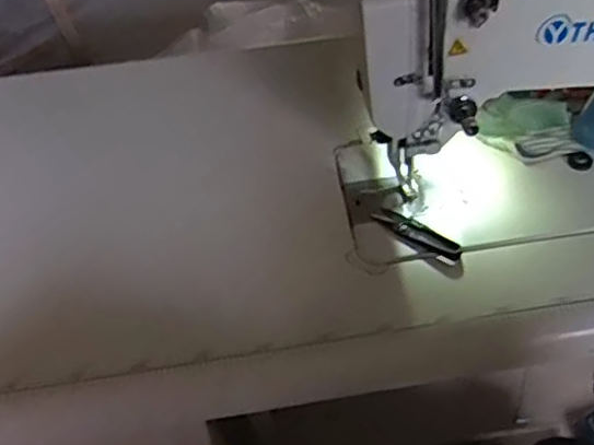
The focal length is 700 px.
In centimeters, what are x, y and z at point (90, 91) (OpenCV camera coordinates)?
(-22.1, -14.0, 80.1)

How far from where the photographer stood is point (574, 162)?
710 millimetres

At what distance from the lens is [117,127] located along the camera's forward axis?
30.58 inches

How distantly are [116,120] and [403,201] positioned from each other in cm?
31.9

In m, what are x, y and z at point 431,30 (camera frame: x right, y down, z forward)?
(0.104, -0.145, 0.538)

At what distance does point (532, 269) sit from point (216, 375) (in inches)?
11.39

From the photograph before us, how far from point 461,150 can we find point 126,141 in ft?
1.152

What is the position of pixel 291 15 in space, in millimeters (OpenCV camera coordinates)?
(-7, -628, 2217)

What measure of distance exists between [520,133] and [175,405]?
0.449 metres

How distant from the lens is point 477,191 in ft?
2.351

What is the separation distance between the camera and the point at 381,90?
23.11 inches

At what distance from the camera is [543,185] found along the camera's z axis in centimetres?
70.5

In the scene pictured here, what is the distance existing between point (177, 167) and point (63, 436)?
0.293 metres

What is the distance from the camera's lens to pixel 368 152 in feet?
2.482

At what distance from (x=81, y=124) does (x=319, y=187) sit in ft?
0.868

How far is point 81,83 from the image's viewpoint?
807mm

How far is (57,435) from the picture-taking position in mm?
580

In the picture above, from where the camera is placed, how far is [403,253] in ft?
2.138
